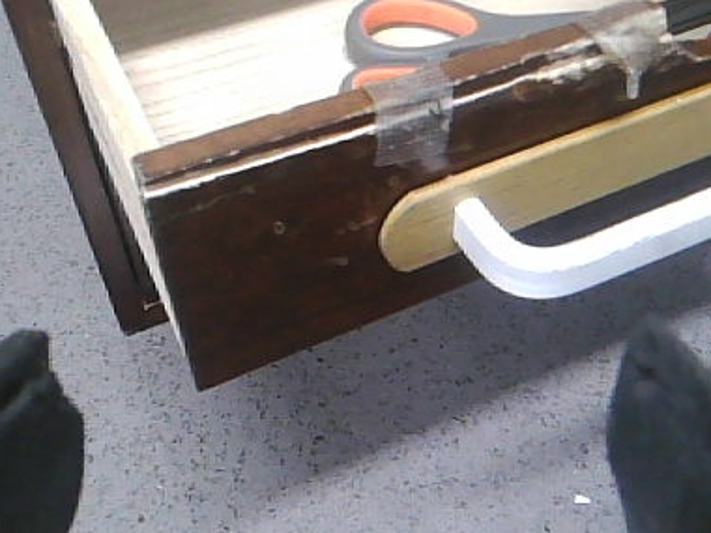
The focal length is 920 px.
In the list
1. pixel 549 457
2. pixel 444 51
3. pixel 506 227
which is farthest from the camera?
pixel 549 457

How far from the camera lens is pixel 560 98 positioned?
22.0 cm

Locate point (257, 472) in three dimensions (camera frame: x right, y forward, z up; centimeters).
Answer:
(-3.8, 36.0, -7.8)

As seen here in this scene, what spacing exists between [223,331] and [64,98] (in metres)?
0.129

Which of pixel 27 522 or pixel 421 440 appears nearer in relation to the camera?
pixel 27 522

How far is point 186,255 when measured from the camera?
8.25 inches

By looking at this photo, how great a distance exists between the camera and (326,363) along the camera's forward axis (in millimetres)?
391

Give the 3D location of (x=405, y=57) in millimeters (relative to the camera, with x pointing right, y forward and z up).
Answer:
(17, 314, 73)

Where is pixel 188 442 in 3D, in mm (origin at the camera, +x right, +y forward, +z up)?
(-66, 370, -69)

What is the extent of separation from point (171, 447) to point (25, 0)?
0.179 metres

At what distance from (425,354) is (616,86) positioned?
0.188 meters

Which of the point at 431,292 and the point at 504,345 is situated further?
the point at 504,345

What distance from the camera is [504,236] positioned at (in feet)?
0.745

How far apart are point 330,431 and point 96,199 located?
12.9 cm

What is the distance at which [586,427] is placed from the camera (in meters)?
0.365

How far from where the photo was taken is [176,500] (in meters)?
0.355

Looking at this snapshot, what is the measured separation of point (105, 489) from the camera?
0.359 m

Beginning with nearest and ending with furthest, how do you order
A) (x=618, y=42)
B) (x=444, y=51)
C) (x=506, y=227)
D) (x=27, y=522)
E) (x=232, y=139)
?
(x=27, y=522), (x=232, y=139), (x=618, y=42), (x=506, y=227), (x=444, y=51)

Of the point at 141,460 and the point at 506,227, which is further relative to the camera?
the point at 141,460

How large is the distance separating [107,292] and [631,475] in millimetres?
317

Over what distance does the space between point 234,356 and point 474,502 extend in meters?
0.143

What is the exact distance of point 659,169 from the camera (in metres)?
0.250

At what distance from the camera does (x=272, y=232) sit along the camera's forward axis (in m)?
0.217
